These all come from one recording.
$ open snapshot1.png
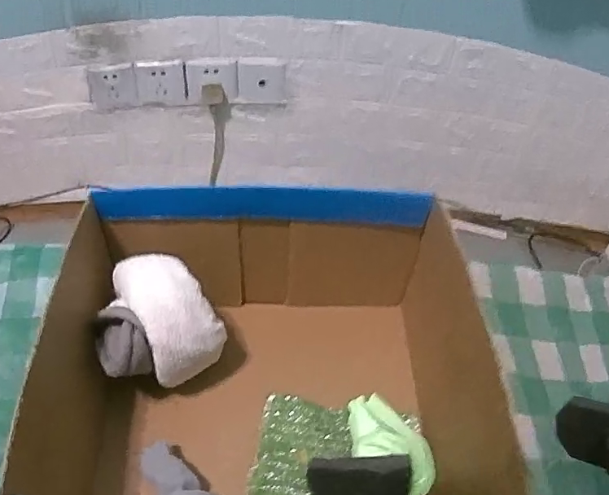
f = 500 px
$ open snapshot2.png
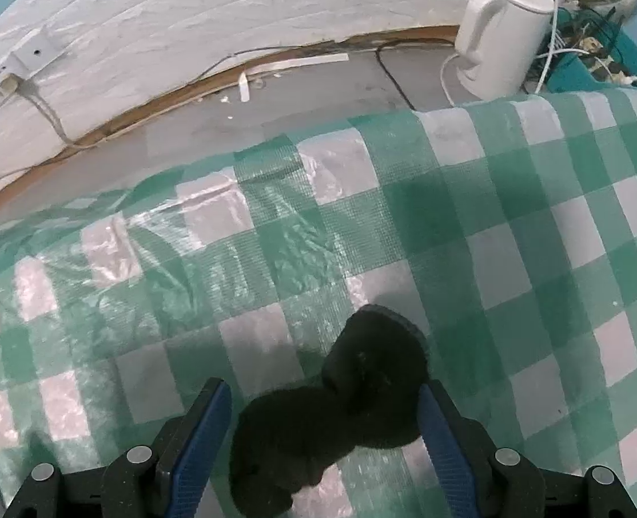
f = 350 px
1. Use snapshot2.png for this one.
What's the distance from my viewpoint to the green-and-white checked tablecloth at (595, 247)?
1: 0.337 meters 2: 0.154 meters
2: 0.154 meters
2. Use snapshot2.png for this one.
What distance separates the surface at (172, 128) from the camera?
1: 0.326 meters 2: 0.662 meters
2: 0.662 meters
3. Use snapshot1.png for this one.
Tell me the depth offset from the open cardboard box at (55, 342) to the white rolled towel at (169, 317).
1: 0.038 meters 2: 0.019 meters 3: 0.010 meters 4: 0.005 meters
1: 0.038 meters
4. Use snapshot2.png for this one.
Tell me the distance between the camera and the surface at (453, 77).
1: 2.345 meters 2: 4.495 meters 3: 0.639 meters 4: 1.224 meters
3: 0.639 meters
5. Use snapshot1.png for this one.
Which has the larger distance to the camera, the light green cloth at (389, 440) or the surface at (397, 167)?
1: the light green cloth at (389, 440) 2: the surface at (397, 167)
2: the surface at (397, 167)
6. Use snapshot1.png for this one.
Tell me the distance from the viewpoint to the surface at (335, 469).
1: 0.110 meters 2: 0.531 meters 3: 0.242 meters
3: 0.242 meters
